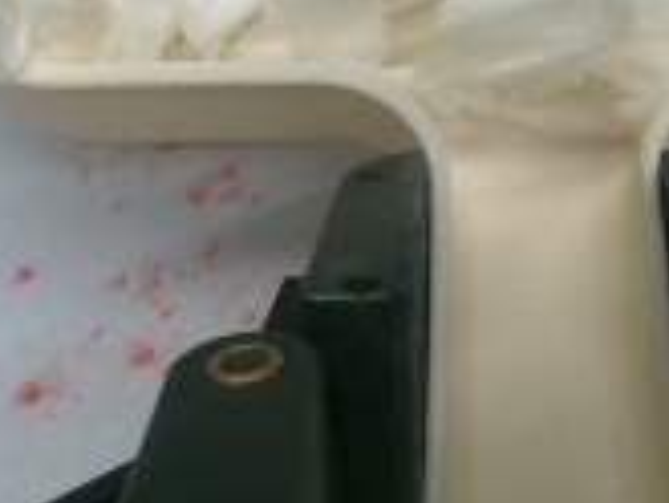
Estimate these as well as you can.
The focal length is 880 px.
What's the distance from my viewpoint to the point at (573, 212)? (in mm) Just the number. 98
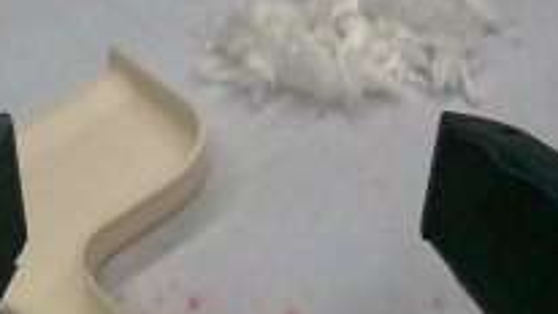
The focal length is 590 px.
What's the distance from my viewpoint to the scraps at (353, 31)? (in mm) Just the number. 294
